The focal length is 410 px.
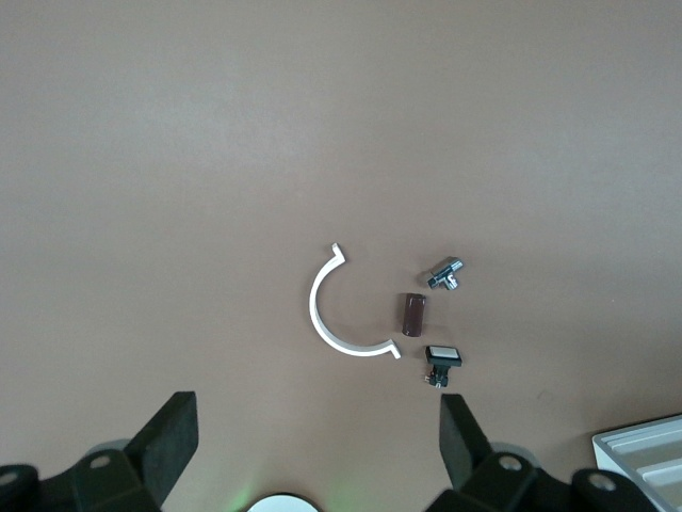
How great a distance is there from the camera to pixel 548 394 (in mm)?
665

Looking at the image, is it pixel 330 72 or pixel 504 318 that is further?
pixel 504 318

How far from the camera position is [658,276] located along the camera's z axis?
2.052ft

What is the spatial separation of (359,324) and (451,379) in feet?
0.570

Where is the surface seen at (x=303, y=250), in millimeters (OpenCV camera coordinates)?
(-62, -16, 628)

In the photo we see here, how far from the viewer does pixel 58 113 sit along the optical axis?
0.596 meters

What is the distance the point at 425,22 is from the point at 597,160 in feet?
1.032

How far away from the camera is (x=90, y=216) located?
0.623 meters

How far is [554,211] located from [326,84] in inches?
15.01

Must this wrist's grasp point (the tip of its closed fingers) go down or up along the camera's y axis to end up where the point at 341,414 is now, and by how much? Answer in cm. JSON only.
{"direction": "down", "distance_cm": 19.1}

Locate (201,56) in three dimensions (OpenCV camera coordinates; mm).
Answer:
(-201, -288, 578)

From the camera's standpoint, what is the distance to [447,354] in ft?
2.071

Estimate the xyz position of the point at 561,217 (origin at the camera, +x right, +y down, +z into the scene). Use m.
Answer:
(0.322, -0.065, 0.611)

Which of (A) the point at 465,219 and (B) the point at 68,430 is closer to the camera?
(A) the point at 465,219

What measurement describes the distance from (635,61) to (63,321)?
93.7 centimetres

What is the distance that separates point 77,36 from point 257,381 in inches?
22.41

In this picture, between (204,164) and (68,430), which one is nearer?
(204,164)

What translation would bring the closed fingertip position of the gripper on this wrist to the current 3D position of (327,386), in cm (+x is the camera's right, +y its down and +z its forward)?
(-1.7, 14.2, 50.5)

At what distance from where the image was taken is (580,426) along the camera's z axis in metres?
0.674

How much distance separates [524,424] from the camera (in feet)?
2.214

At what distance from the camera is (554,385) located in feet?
2.170

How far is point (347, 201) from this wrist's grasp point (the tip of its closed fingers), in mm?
473

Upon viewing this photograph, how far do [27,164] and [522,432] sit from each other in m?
0.881

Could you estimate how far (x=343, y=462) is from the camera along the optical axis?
69.5 centimetres

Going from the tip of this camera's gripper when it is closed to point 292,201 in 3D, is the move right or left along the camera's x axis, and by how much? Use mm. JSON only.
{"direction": "left", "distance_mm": 67}
